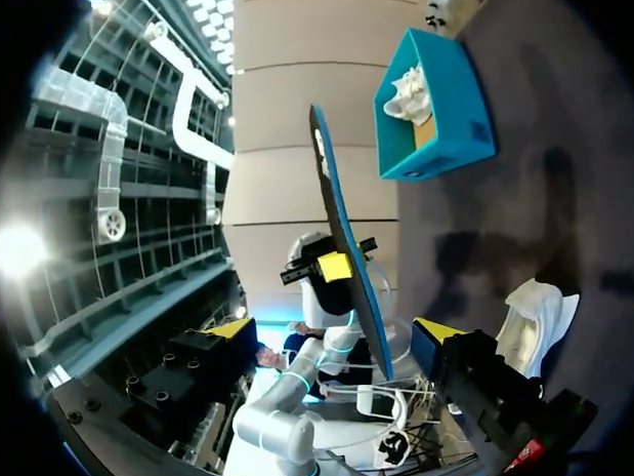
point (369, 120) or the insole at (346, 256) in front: the insole at (346, 256)
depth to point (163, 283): 15.5 feet
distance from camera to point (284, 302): 6.7 feet
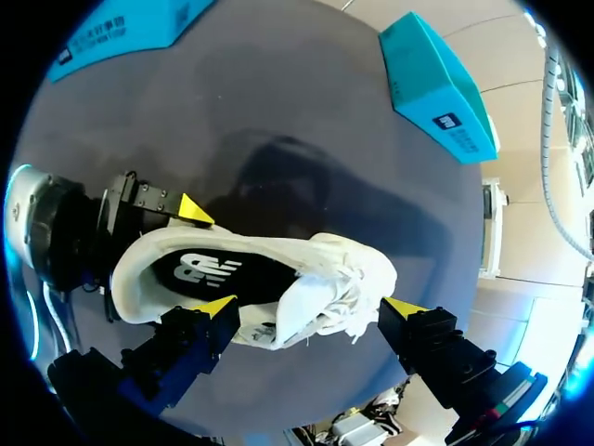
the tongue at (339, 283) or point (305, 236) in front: the tongue at (339, 283)
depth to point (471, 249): 1.7 feet
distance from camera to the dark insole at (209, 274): 0.5 feet
